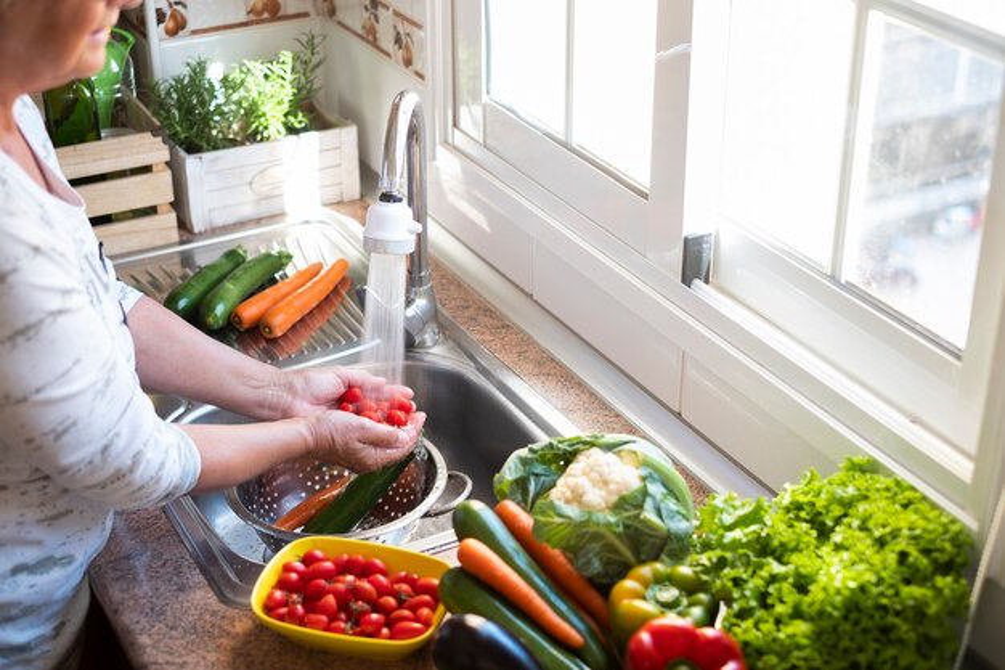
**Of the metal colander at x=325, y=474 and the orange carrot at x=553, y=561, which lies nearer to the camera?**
The orange carrot is closer.

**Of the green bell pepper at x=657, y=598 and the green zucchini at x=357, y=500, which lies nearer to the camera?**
The green bell pepper is closer.

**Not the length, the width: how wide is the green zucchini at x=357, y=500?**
That'd be about 3.7 cm.

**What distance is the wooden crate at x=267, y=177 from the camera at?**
290.2 cm, roughly.

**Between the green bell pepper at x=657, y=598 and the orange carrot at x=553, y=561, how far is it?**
Estimated: 12.1 cm.

